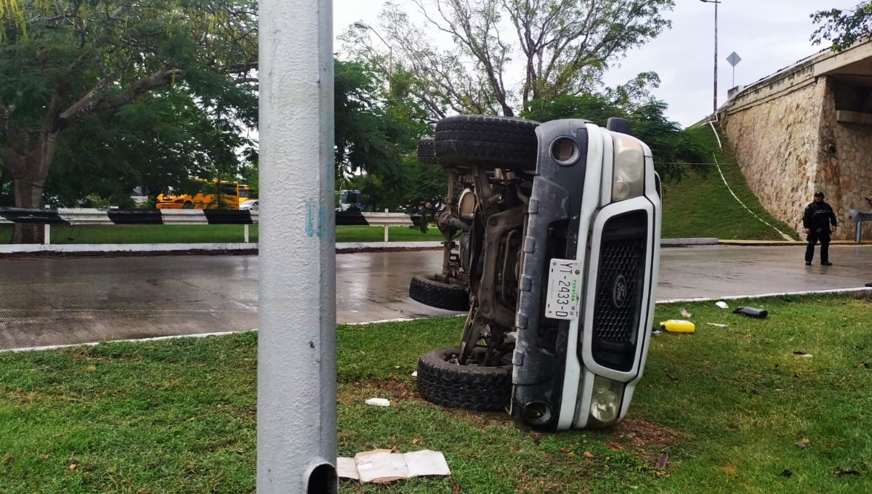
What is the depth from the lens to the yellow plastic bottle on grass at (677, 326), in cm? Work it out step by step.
Edges: (660, 325), (695, 327)
Real size parallel to the image plane ≈ 34.8 cm
Size in pixels = √((695 - 660)² + (327 - 325)²) = 35 px
Focal length ≈ 690 px
Depth = focal length × real size / size in pixels = 690 × 34.8 / 35 = 686.1 cm
